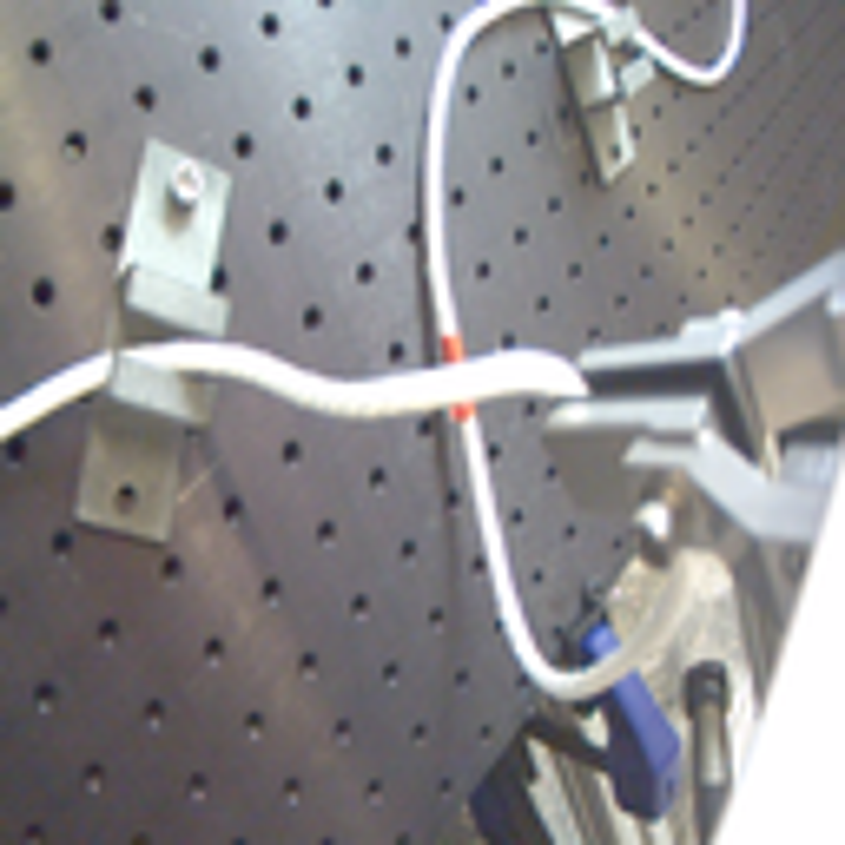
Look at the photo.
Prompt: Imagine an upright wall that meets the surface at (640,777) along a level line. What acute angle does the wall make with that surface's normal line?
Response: 84°

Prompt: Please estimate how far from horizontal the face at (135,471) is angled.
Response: 2°

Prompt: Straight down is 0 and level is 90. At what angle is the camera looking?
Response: 36°

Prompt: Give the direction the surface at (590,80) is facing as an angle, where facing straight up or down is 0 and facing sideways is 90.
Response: 2°

